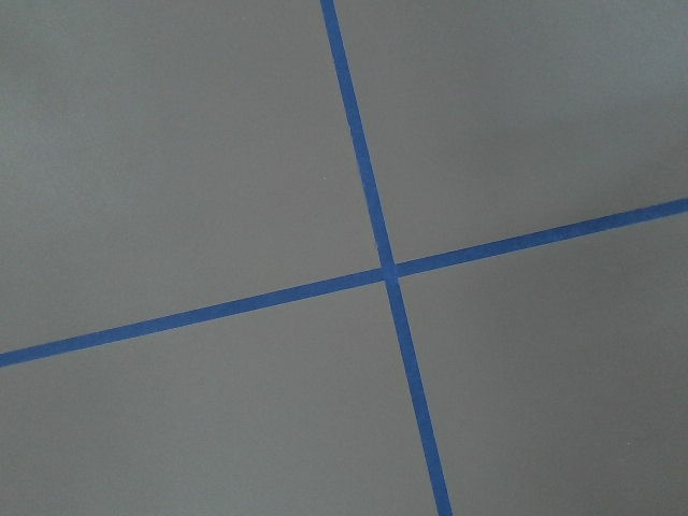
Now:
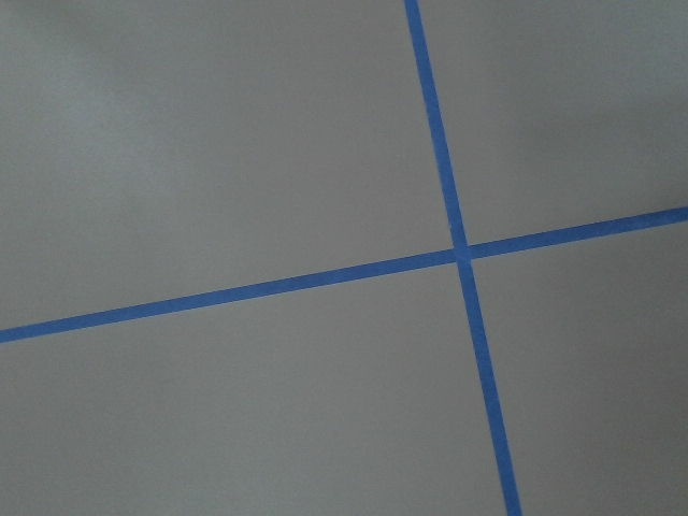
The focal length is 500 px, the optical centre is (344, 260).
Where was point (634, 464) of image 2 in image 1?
[558, 466]
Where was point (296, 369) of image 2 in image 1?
[233, 393]
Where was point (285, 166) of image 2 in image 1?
[213, 192]
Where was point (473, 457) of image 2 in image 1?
[408, 468]
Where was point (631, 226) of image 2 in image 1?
[546, 239]
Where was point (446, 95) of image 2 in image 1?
[368, 117]
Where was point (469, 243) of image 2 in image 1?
[395, 261]
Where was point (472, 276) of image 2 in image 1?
[400, 294]
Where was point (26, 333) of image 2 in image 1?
out of view
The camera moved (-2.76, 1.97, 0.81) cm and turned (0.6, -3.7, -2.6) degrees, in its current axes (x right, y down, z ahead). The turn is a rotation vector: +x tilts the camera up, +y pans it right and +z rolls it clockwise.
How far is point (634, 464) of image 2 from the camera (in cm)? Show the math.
In image 1: (558, 466)
Lens distortion: small
Without the rotation = (558, 466) rotated by (-0.6, 3.7, 2.6) degrees = (588, 489)
Shift in x = 588 - 634 = -46 px
Pixels from centre = 588 - 344 = 244 px
Depth = (focal length * move right - pixels from centre * move ahead) / shift = (500 * (-2.76) - 244 * 0.81) / (-46) = (-1380 - 197.64) / (-46) = -1577.64 / (-46) = 34.3 cm
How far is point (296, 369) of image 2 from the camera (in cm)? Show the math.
In image 1: (233, 393)
Lens distortion: small
Without the rotation = (233, 393) rotated by (-0.6, 3.7, 2.6) degrees = (260, 393)
Shift in x = 260 - 296 = -36 px
Pixels from centre = 260 - 344 = -84 px
Depth = (focal length * move right - pixels from centre * move ahead) / shift = (500 * (-2.76) - (-84) * 0.81) / (-36) = (-1380 - (-68.04)) / (-36) = -1311.96 / (-36) = 36.4 cm
